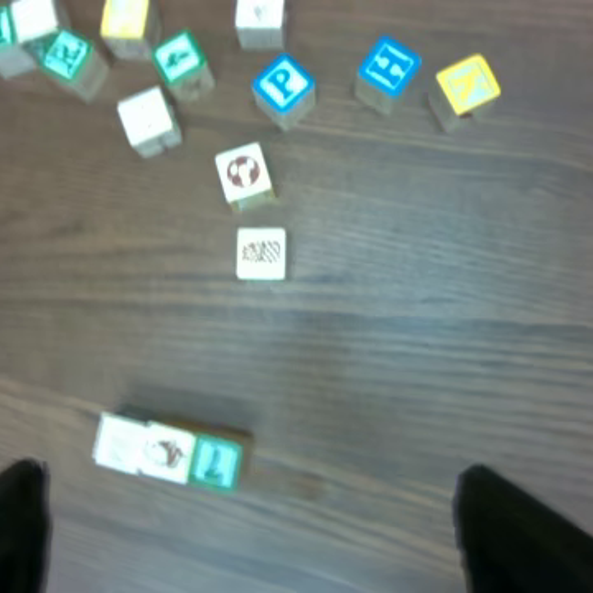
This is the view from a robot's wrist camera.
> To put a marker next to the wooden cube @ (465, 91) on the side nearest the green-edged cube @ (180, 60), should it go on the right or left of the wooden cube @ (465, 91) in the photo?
Left.
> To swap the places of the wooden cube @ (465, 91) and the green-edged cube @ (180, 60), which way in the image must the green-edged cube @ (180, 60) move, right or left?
Right.
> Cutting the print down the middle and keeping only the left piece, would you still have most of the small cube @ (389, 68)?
No.
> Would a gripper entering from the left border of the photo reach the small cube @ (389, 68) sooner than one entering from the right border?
No.
